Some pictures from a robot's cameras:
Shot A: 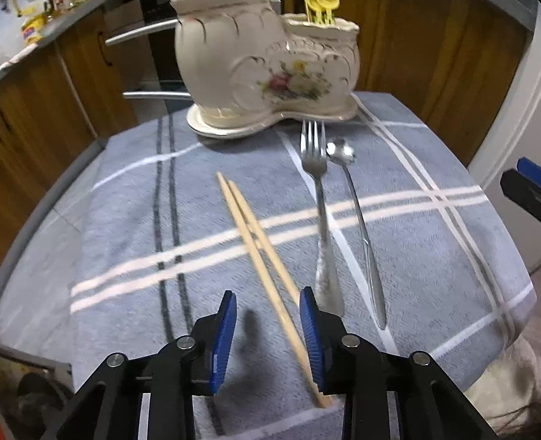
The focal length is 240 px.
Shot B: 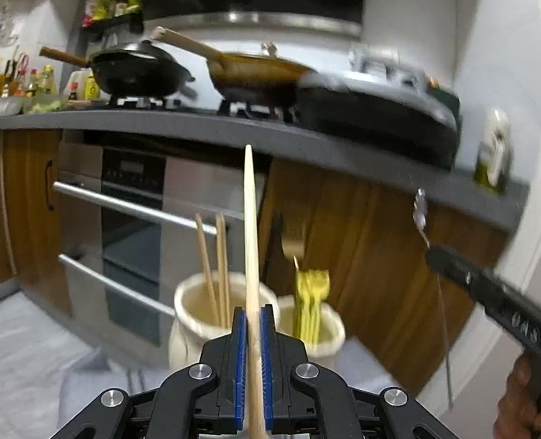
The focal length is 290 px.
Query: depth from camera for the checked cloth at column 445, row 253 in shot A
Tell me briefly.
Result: It's roughly 6.2 inches from the lens.
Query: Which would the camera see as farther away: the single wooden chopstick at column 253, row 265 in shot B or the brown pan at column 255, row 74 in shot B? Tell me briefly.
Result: The brown pan lies farther out.
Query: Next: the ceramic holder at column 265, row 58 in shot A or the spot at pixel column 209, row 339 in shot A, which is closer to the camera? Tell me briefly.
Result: Should be the spot at pixel column 209, row 339 in shot A.
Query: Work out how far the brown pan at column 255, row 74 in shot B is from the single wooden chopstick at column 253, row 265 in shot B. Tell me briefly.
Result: Looks like 23.2 inches.
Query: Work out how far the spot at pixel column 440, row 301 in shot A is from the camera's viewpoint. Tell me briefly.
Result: I'd estimate 5.3 inches.
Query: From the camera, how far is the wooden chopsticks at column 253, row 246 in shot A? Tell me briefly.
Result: Depth: 6.5 inches.
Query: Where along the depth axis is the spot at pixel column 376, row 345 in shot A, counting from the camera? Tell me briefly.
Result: 4.8 inches or so.
